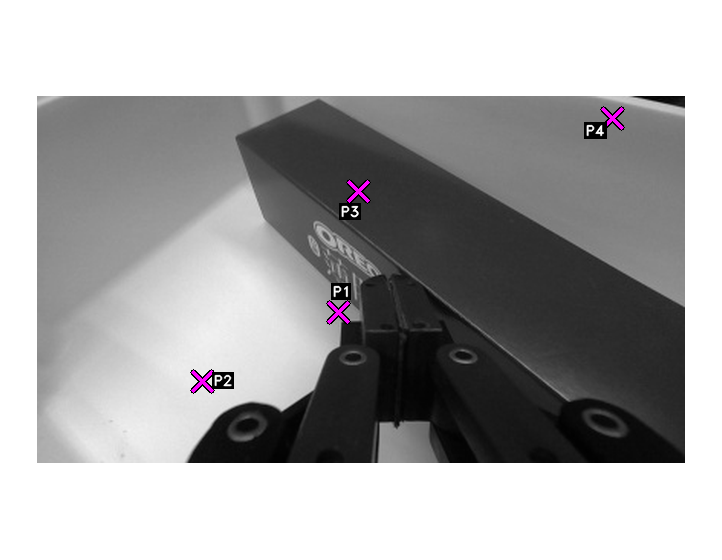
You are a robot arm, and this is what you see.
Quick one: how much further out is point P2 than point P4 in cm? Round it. 3 centimetres
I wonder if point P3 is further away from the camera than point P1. nope
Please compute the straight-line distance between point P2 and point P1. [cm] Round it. 7 centimetres
